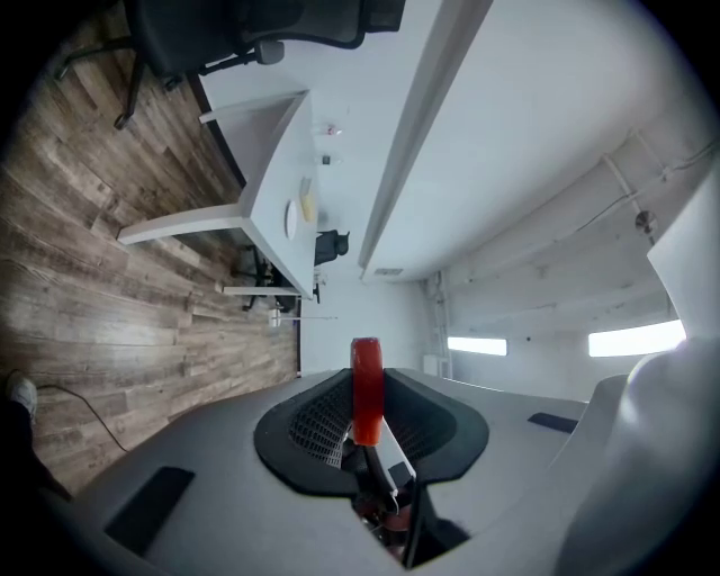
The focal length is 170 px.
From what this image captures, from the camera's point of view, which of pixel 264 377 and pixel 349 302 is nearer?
pixel 264 377

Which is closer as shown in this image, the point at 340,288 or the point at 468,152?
the point at 468,152

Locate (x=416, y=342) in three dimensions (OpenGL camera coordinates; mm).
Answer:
(1258, -1316, -3867)

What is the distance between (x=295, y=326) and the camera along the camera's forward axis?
3.475 m

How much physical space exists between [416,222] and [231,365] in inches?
91.00

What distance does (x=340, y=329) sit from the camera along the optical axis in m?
3.675

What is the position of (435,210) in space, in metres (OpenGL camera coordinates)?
(0.723, 0.778, -1.555)

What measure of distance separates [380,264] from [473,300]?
5.804 feet

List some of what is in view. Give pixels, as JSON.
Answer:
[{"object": "wood floor", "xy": [101, 225]}]

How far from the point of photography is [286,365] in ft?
8.874

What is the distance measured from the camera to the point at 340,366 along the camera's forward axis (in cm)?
350.0

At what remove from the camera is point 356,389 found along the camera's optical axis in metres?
0.089

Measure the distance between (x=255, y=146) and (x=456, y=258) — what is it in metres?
3.073

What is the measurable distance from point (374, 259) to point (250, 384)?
7.922 feet

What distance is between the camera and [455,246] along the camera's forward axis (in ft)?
7.638

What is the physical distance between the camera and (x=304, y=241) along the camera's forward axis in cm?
99.0

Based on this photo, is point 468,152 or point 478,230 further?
point 478,230

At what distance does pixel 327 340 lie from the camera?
11.747ft
